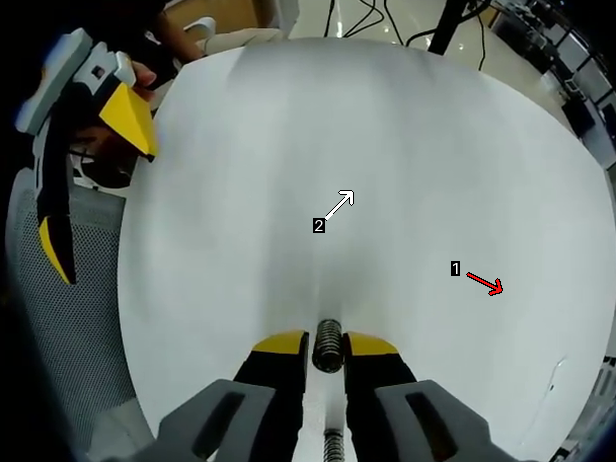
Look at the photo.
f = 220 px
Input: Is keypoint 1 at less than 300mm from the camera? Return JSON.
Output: {"answer": true}
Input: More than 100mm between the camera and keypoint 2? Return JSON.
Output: {"answer": true}
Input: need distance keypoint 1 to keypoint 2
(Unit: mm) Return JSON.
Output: {"answer_mm": 164}
